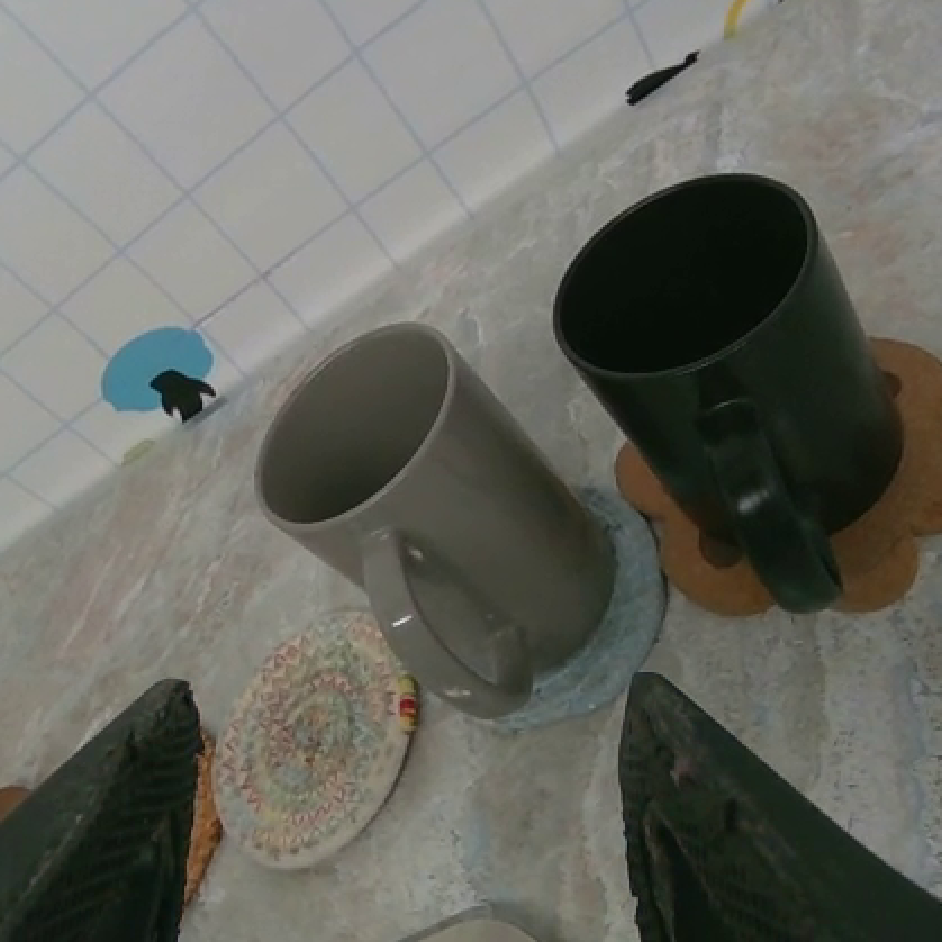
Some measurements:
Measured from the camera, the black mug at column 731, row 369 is 9.1 inches away.
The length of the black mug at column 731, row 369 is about 4.8 inches.
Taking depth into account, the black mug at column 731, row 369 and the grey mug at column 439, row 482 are 3.4 inches apart.
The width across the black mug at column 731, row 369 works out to 2.9 inches.
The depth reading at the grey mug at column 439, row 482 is 10.1 inches.
